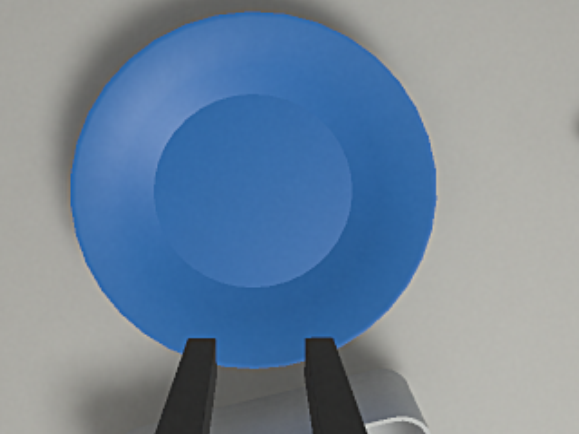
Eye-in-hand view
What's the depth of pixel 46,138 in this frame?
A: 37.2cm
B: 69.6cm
A
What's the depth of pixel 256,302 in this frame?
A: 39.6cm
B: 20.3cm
A
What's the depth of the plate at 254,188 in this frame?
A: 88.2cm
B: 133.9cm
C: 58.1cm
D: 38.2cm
D
